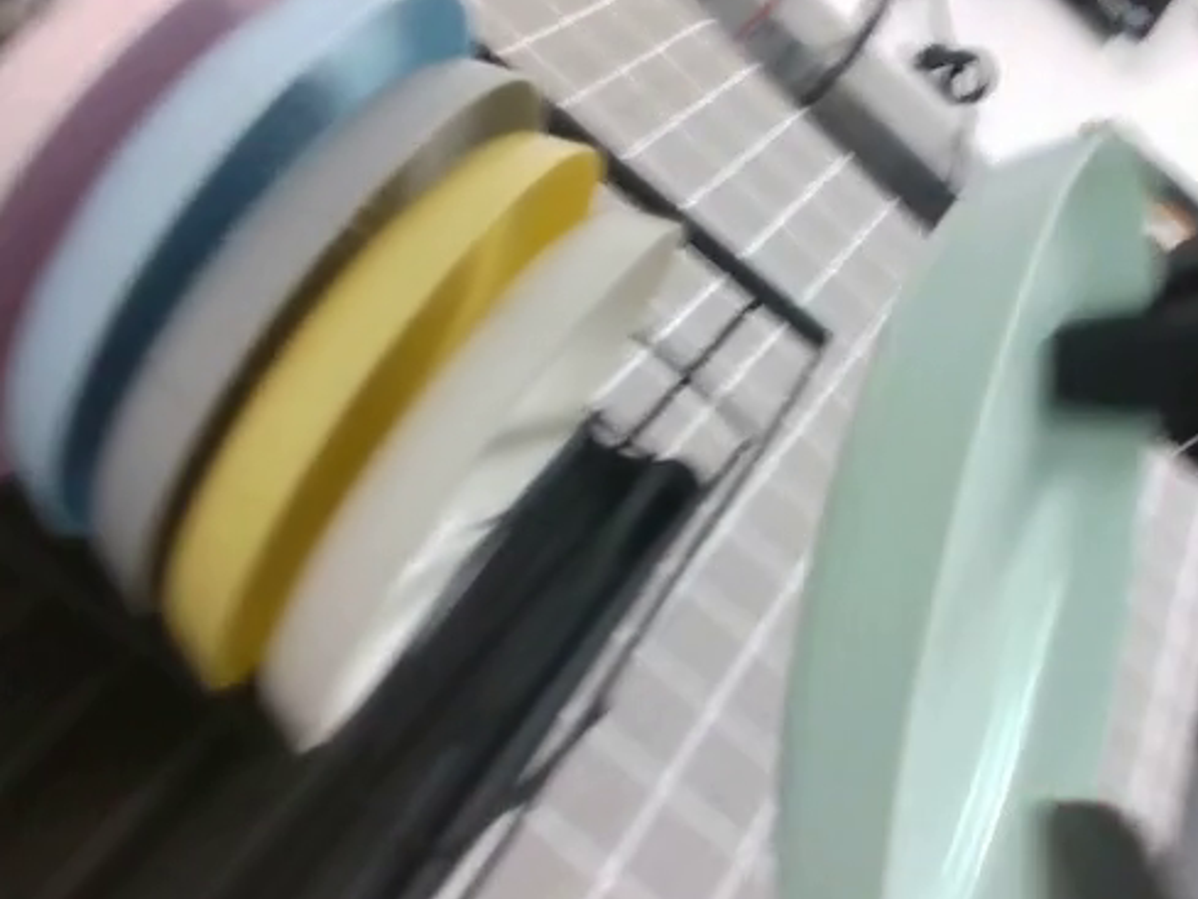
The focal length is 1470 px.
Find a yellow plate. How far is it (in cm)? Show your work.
Position in the image: (437, 268)
Edge pixels: (175, 635), (541, 135)
Span in pixels = √((541 − 175)² + (635 − 135)²) = 620 px
Actual span ≈ 16.5 cm
Distance from the camera = focal length × actual span / span in pixels = 1470 × 16.5 / 620 = 39.1 cm
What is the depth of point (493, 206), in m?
0.37
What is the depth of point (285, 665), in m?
0.39
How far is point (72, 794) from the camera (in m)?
0.41
